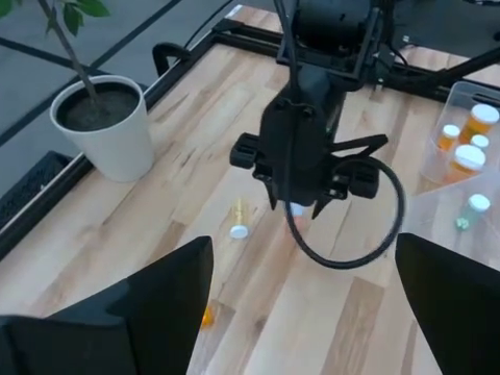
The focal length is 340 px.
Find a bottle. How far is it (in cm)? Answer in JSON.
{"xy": [484, 115], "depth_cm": 58.5}
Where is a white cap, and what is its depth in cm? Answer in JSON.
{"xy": [469, 155], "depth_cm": 53.0}
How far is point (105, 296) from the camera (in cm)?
6.7
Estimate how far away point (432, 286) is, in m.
0.085
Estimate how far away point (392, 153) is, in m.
0.629
